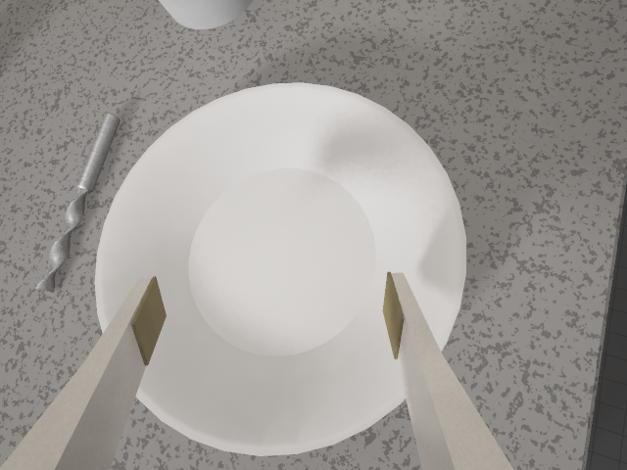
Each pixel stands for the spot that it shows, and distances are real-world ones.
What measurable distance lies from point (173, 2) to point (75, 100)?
0.245ft

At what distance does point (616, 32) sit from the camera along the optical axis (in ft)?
0.592

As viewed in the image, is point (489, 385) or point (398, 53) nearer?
point (489, 385)

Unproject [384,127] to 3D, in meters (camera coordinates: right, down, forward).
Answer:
(0.028, -0.043, 0.166)

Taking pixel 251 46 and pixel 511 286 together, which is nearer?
pixel 511 286

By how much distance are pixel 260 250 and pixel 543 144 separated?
125mm

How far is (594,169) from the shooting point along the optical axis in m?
0.166

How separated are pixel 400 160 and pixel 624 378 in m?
1.018

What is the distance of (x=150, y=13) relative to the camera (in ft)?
0.762

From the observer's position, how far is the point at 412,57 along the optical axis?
19.5cm

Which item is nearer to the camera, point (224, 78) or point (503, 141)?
point (503, 141)

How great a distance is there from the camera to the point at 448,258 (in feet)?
0.481

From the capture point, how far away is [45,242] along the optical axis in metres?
0.201

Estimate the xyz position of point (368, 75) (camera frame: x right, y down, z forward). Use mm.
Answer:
(26, -75, 196)

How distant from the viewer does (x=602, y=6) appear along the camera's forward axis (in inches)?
7.29

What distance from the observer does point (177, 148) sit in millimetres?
182

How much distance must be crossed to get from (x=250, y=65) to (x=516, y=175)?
136 mm
